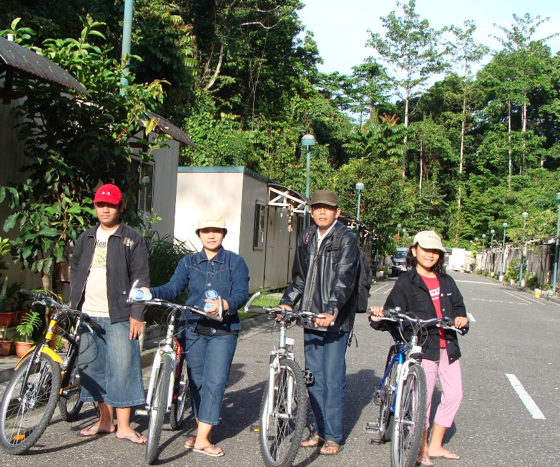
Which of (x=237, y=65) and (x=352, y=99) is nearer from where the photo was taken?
(x=237, y=65)

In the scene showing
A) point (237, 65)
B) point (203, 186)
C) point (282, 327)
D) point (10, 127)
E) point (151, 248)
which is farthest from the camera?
point (237, 65)

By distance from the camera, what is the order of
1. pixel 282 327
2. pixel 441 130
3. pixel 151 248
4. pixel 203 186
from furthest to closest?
pixel 441 130
pixel 203 186
pixel 151 248
pixel 282 327

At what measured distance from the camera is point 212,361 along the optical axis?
501 cm

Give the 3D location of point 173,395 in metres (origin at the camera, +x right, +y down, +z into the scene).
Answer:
(-0.83, 1.26, 5.19)

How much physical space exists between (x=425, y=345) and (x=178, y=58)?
12.4 meters

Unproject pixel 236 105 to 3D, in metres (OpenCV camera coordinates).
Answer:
(-2.56, -7.52, 39.45)

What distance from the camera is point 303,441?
17.5 ft

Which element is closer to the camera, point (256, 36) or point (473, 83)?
point (256, 36)

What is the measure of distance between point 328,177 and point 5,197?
32449 millimetres

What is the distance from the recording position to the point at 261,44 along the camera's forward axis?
127ft

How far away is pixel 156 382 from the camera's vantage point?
4706 mm

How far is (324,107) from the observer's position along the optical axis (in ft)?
141

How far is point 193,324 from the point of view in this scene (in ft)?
16.9

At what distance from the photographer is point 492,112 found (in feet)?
231

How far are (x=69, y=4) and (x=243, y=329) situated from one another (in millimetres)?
13639

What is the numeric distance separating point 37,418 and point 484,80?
7031 centimetres

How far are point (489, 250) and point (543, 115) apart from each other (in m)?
15.7

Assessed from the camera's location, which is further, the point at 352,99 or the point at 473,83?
the point at 473,83

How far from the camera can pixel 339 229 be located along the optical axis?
5166 millimetres

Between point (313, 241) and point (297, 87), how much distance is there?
3760 centimetres

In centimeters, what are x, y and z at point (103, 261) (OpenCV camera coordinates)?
(-135, 22, 513)

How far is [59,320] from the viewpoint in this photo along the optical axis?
16.3ft
